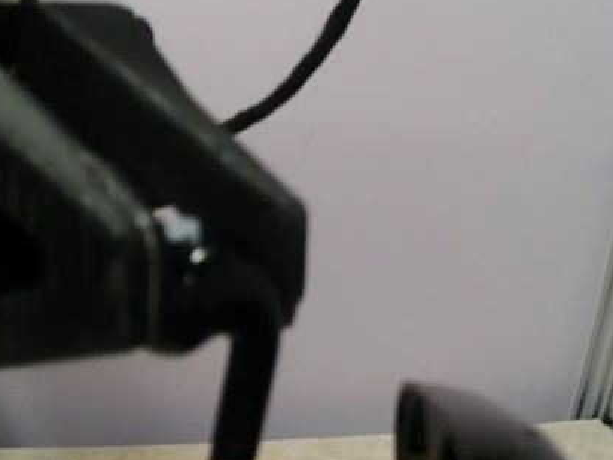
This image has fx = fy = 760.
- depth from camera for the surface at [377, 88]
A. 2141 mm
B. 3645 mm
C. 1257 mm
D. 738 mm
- D
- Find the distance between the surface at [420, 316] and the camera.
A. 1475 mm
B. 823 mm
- B
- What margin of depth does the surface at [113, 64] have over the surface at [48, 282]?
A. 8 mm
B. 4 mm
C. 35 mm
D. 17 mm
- C
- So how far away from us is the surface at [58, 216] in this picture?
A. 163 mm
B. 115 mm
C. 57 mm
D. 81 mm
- D
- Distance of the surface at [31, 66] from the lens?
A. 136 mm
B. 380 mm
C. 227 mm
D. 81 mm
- A
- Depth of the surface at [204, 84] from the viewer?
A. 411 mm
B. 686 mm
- B
